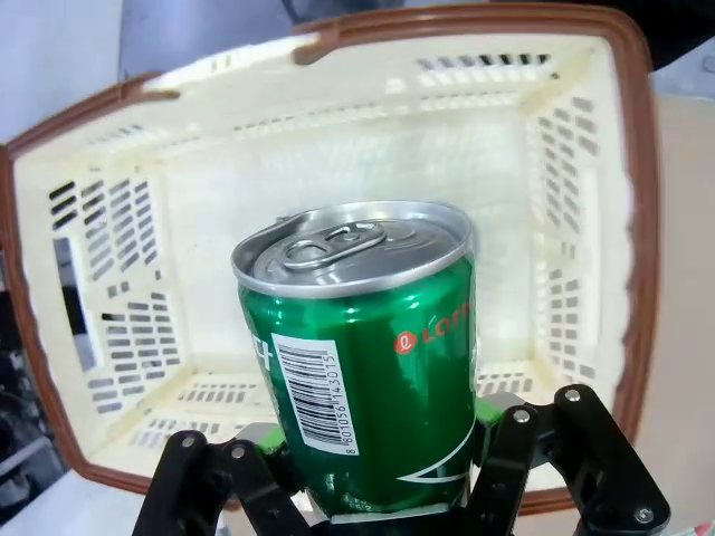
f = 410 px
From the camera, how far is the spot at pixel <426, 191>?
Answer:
13.8 inches
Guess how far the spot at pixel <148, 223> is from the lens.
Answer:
14.6 inches
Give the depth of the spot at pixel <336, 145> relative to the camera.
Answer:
14.0 inches
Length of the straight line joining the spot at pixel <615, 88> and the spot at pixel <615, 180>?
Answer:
1.7 inches
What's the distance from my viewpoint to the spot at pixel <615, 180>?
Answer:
6.4 inches
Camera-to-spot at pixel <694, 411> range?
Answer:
13.4 inches
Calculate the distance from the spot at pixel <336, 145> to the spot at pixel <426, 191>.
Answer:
3.6 inches
